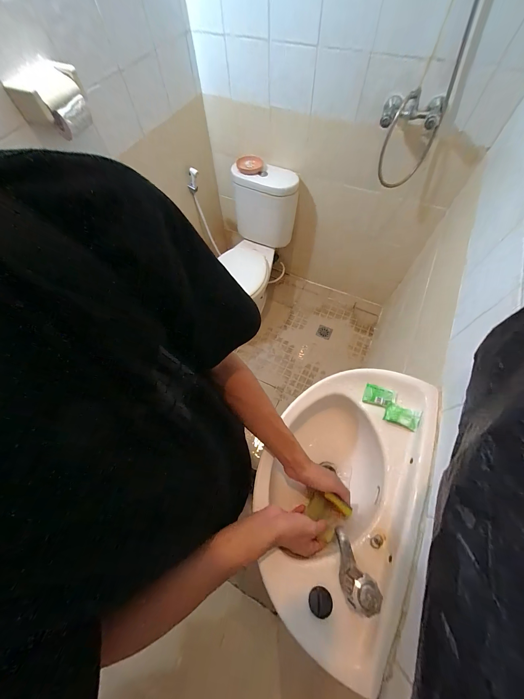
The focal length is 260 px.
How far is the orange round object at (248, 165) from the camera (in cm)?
130.0
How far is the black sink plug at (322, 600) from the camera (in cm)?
42.1
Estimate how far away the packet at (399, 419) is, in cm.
54.3
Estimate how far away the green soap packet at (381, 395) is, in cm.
57.0
